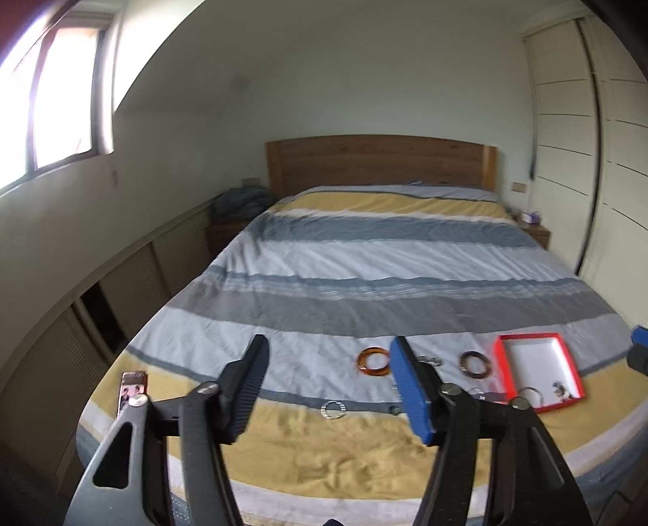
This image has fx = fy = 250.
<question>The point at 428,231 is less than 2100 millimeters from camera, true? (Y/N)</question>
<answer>Y.</answer>
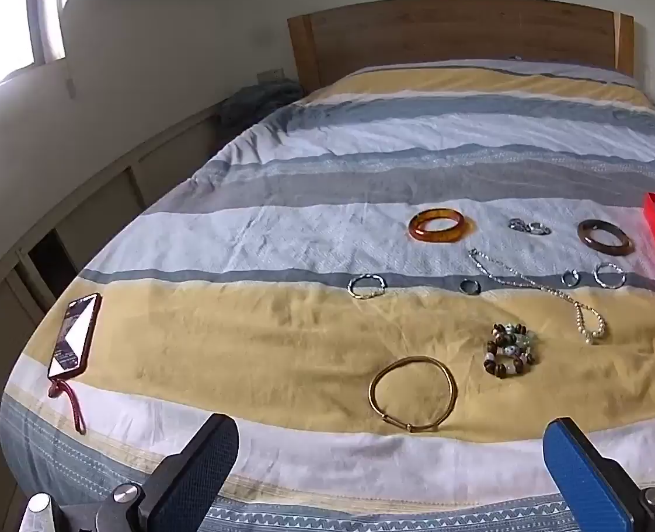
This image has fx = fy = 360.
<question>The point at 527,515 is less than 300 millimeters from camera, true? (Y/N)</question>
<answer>Y.</answer>
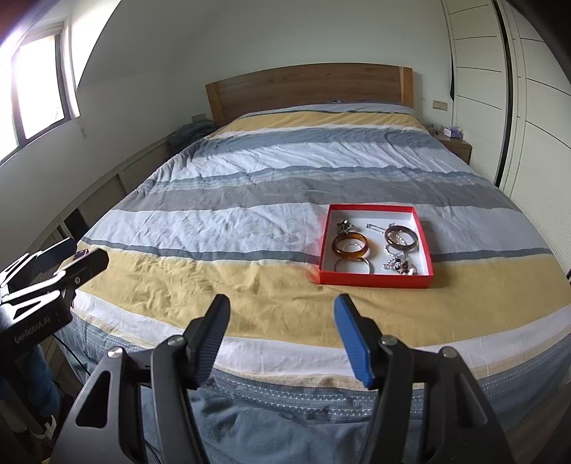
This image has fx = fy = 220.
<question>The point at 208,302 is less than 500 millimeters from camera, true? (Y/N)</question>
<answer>Y.</answer>
